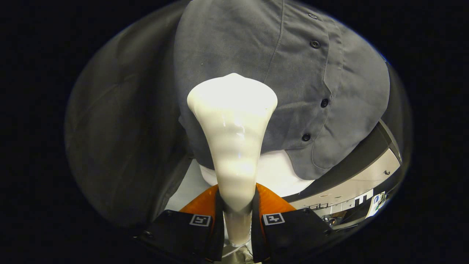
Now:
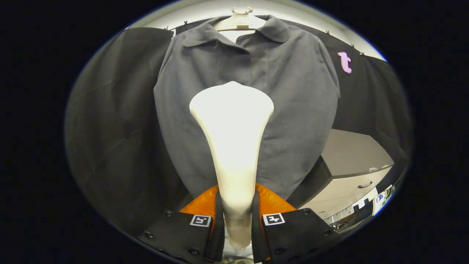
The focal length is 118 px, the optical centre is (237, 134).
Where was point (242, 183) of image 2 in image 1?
moved
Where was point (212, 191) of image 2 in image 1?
on the gripper
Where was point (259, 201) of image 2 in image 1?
on the gripper
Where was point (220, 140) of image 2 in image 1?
moved
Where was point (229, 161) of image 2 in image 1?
moved
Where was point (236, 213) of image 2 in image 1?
moved
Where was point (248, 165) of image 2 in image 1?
moved
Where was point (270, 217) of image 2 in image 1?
on the gripper
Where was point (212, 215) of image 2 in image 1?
on the gripper
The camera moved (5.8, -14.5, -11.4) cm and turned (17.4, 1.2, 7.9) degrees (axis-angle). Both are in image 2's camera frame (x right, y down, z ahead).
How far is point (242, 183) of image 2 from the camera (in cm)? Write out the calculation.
Match in image 1: it moved, so can't triangulate
Estimated depth ≈ 10.5 cm
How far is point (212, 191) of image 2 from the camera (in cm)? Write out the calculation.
Match in image 1: it moves with the camera, so can't triangulate
Estimated depth ≈ 11.6 cm
